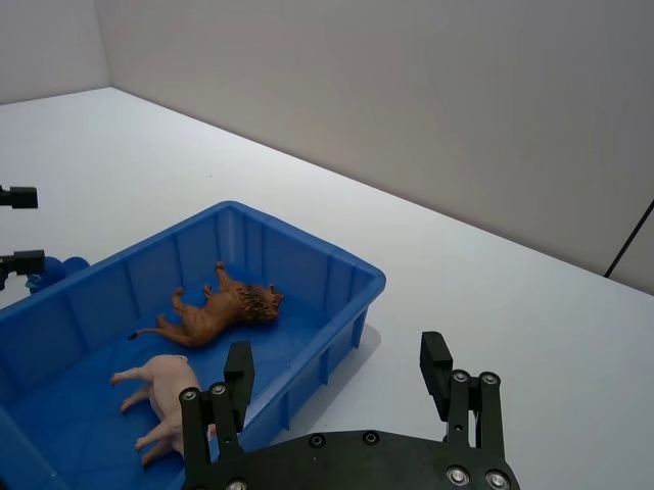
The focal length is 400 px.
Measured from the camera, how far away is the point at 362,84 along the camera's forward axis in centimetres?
54.2

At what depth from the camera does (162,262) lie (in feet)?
1.121

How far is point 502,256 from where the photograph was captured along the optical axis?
1.571ft

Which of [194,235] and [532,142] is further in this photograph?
[532,142]

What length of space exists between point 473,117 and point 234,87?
39.8 centimetres

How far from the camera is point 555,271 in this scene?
465mm

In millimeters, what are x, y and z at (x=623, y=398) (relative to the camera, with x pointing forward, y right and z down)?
(329, 247, 127)

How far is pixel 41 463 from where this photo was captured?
18.7cm

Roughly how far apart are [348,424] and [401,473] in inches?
7.97

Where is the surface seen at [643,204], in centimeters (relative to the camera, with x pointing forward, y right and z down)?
(41.8, 33.3, -4.3)

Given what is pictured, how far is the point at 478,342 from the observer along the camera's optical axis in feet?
1.201

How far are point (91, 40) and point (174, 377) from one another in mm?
795

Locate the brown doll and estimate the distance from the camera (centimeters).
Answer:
(221,311), 33.2 centimeters

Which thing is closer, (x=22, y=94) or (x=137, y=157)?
(x=137, y=157)

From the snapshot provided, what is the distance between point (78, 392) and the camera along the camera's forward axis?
289mm

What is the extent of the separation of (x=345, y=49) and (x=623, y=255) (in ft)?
1.381

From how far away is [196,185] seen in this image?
0.556 meters

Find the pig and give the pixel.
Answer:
(168, 393)

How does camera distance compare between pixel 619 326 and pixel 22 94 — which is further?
pixel 22 94
